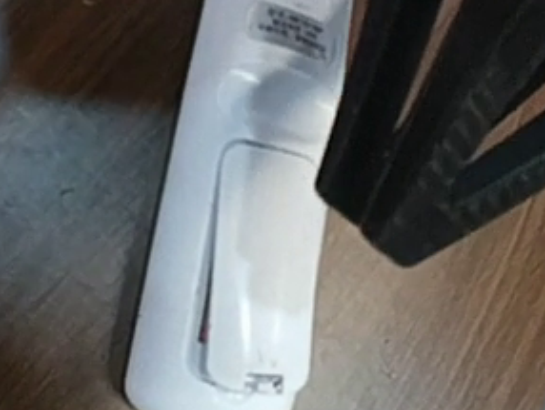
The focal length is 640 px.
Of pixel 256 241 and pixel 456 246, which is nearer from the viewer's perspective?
pixel 256 241

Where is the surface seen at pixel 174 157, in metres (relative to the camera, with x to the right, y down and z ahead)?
(-0.025, -0.012, 0.165)

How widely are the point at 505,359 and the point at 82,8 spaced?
0.183 metres

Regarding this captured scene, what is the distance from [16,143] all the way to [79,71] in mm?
27

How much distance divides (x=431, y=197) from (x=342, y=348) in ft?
0.308

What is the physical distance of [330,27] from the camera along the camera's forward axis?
177 millimetres

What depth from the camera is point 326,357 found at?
18.8 centimetres

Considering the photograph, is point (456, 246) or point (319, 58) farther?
point (456, 246)

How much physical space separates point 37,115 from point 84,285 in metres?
0.047

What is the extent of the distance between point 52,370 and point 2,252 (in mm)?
33

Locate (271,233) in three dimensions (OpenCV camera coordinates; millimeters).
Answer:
(0, 7, 158)

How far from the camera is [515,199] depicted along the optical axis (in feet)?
0.380

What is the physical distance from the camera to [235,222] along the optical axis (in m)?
0.156

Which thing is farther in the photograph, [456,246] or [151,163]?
[456,246]

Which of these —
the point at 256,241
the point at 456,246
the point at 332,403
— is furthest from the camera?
the point at 456,246

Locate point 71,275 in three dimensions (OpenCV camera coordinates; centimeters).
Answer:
(-5.2, 1.9, 16.0)

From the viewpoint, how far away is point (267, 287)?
155 mm

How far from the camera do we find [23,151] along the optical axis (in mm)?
158

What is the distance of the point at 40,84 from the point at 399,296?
0.125 m

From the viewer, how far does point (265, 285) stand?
0.508ft

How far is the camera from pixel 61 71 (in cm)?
16.4

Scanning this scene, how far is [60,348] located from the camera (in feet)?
0.514

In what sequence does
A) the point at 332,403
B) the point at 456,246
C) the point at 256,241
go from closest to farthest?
the point at 256,241
the point at 332,403
the point at 456,246
